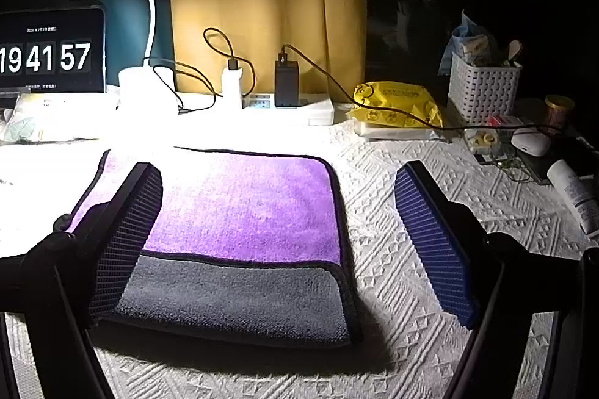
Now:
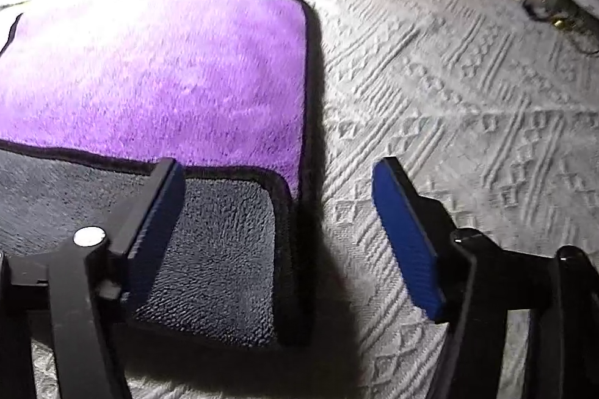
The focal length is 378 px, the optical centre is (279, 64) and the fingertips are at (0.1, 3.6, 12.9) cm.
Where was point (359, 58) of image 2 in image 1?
[366, 199]
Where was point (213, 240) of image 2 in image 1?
[302, 297]
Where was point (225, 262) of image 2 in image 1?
[312, 306]
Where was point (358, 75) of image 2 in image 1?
[366, 209]
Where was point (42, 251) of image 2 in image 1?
[200, 309]
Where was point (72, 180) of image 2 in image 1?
[201, 271]
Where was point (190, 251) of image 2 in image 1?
[291, 303]
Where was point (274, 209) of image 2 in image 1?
[336, 279]
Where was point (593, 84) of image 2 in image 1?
[521, 201]
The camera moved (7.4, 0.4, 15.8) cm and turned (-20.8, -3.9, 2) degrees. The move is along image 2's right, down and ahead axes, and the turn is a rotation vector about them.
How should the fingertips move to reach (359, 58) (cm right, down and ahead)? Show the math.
Match in image 1: (366, 199)
Lens distortion: too large to triangulate
Estimated depth ≈ 27.3 cm
Right of the camera = (x − centre x) × depth / focal length = (359 − 279) × 27.3 / 378 = 5.8 cm
Down from the camera = (y − centre y) × depth / focal length = (58 − 64) × 27.3 / 378 = -0.4 cm
Offset = (right, down, depth) − fingertips = (5.8, -0.4, 27.3) − (0.1, 3.6, 12.9) = (5.7, -4.0, 14.4) cm
Would closing now pinch that exact spot? no
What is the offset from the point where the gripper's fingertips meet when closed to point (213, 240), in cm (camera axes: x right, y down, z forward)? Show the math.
Match in image 1: (302, 297)
Lens distortion: too large to triangulate
Estimated depth ≈ 15.5 cm
Right of the camera ≈ -3.0 cm
Down from the camera ≈ 7.9 cm
Offset = (right, down, depth) − fingertips = (-3.0, 7.9, 15.5) − (0.1, 3.6, 12.9) = (-3.1, 4.3, 2.6) cm
Would closing now pinch that exact spot? no
